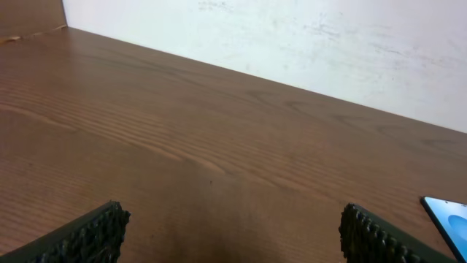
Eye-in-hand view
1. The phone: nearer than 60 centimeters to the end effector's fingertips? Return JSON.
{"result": true}
